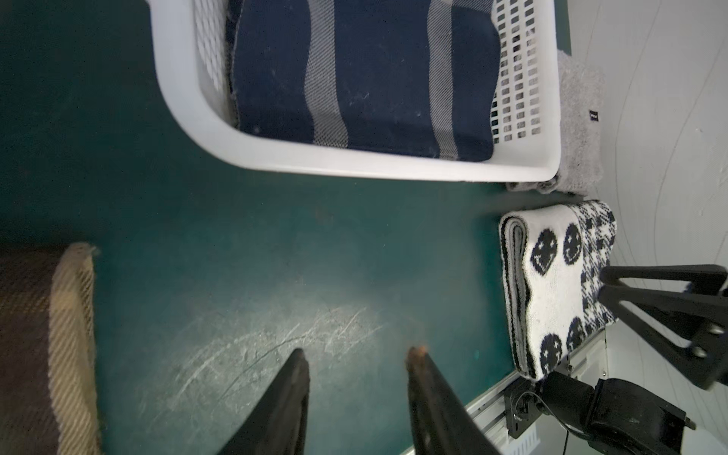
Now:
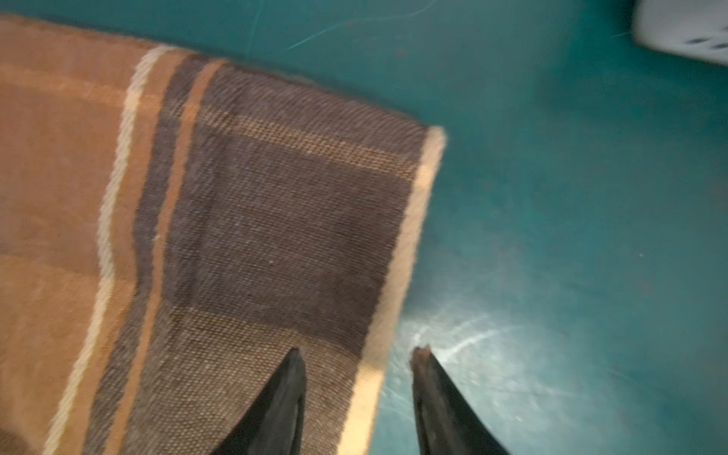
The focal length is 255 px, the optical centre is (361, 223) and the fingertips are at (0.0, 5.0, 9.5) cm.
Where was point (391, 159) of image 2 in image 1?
[12, 301]
